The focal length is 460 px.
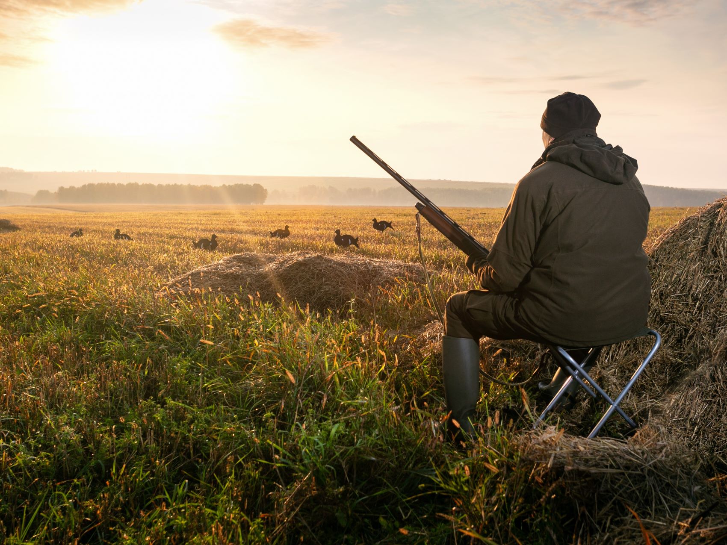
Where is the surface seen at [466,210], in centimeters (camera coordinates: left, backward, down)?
(-1099, -4909, -660)

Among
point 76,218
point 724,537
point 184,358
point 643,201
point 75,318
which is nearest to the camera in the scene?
point 724,537

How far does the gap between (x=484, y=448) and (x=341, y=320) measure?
363 centimetres

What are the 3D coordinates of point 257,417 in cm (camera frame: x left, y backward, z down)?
(80, -349, 110)

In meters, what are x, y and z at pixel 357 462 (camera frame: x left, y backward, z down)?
(0.04, -2.87, 1.18)

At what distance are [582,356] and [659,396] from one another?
112 centimetres

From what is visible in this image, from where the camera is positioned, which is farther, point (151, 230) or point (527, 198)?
point (151, 230)

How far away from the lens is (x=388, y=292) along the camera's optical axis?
6.62 meters

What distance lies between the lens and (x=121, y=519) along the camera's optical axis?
2.63 m

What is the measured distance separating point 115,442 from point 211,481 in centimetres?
75

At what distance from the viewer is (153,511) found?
267 centimetres

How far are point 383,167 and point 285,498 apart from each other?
342 centimetres

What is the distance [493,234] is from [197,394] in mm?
17198

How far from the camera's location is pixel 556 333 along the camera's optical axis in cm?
300

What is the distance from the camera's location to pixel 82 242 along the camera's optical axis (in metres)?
15.4

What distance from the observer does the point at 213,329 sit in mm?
4852

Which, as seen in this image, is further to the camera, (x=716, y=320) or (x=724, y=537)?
(x=716, y=320)

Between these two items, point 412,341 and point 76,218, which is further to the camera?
point 76,218

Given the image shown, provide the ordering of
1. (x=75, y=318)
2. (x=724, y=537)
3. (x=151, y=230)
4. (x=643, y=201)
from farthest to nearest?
(x=151, y=230) > (x=75, y=318) > (x=643, y=201) > (x=724, y=537)

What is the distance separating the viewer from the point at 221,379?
156 inches

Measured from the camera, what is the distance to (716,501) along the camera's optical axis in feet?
7.50

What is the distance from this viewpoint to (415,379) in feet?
13.7

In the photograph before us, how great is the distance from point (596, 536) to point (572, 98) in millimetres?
2635
